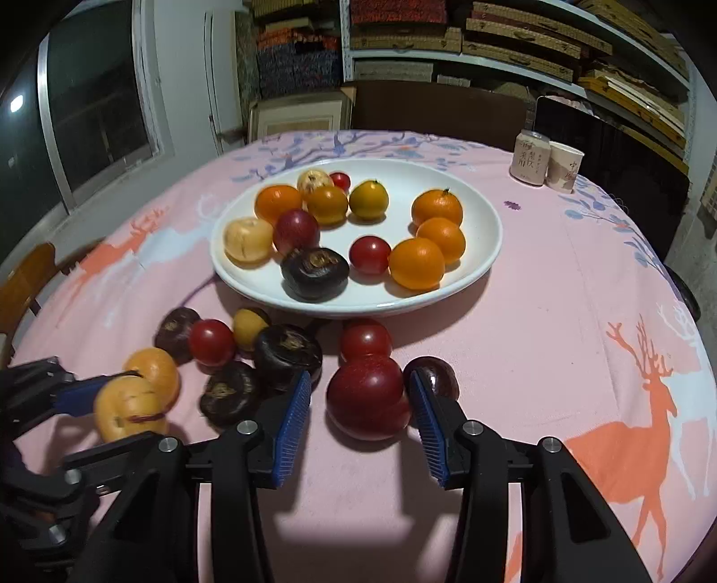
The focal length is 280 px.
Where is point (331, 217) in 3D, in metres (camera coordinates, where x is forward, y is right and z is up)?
(0.243, -0.026, 0.081)

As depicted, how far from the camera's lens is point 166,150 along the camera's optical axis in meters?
0.96

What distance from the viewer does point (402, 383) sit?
121 millimetres

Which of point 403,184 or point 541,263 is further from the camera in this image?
point 403,184

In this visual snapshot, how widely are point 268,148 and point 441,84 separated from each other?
0.97m

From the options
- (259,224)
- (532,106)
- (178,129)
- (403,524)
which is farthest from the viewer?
(178,129)

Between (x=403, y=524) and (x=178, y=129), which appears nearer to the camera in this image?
(x=403, y=524)

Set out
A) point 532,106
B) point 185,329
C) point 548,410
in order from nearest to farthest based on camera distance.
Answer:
point 548,410, point 185,329, point 532,106

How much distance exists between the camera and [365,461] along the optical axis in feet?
0.40

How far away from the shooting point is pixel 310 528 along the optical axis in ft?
0.32

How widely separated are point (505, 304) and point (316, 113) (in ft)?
4.63

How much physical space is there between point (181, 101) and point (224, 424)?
1558 mm

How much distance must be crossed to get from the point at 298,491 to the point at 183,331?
12.5cm

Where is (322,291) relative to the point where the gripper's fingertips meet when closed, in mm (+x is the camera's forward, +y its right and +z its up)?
(47, -26, 46)

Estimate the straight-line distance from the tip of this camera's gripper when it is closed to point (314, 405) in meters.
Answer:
0.04

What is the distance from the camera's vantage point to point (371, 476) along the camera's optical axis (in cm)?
11.6

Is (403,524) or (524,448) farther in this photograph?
(403,524)

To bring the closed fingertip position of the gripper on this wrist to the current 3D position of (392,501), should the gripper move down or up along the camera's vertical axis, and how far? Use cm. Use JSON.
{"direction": "down", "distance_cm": 5.6}

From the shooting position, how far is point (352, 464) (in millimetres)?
121

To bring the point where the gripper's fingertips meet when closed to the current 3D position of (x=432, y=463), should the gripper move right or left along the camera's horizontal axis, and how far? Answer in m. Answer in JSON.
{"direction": "right", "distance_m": 0.022}

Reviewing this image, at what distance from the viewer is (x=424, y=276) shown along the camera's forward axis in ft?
0.56

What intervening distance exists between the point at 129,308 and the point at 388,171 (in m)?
0.32

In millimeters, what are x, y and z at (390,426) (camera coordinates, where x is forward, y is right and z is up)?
(113, 13, -53)

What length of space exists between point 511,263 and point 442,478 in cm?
21.5

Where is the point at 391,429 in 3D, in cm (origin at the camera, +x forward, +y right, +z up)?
(11.4, 1.4, -5.5)

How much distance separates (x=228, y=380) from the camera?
132mm

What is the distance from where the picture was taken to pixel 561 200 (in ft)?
1.10
